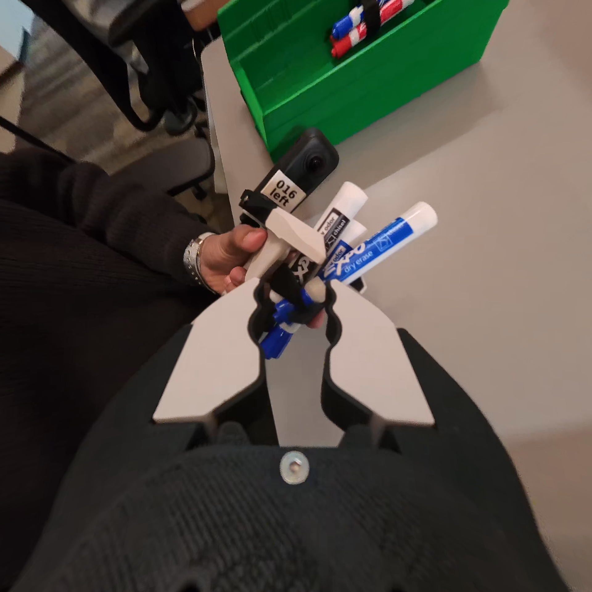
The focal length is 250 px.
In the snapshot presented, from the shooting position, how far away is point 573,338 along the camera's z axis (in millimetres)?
223

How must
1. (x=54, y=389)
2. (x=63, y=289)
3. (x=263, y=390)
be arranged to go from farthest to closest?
(x=63, y=289) > (x=54, y=389) > (x=263, y=390)

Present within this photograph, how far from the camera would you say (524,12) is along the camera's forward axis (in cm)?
30.4

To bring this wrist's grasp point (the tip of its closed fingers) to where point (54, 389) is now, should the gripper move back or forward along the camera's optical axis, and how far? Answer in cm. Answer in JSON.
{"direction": "forward", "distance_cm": 7.0}

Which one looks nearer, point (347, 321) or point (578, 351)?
point (347, 321)

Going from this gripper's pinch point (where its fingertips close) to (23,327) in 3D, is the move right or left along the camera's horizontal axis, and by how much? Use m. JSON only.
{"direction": "left", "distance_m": 0.238}

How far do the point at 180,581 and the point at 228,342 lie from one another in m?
0.056

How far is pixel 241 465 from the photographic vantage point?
5.0 centimetres

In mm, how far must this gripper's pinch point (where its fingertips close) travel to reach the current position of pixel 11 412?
242

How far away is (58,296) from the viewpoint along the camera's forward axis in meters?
0.243

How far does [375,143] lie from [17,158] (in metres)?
0.429

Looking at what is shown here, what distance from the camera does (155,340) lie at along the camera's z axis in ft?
0.962

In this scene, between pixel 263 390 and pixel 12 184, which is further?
pixel 12 184

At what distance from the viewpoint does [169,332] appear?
305 mm

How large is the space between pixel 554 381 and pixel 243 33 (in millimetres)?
561

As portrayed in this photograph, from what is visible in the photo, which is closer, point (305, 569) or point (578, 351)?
point (305, 569)

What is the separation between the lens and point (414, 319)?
0.269 meters

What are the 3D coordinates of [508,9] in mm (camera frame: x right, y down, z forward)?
(266, -360, 312)

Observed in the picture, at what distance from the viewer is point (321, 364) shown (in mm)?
289

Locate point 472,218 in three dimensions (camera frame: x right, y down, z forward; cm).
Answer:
(19.3, -8.5, 27.3)

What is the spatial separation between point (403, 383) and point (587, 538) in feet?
0.924

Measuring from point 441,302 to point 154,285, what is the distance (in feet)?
1.120

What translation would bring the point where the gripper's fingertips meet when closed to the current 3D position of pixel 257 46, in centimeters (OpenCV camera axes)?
(-5.7, -36.6, 22.6)

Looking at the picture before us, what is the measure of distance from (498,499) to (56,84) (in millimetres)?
3777

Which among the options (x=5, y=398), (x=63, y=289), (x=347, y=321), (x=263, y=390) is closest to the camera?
(x=263, y=390)

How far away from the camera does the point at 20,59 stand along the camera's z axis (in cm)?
265.9

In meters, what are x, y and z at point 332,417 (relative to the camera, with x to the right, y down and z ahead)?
(0.011, 0.038, 0.077)
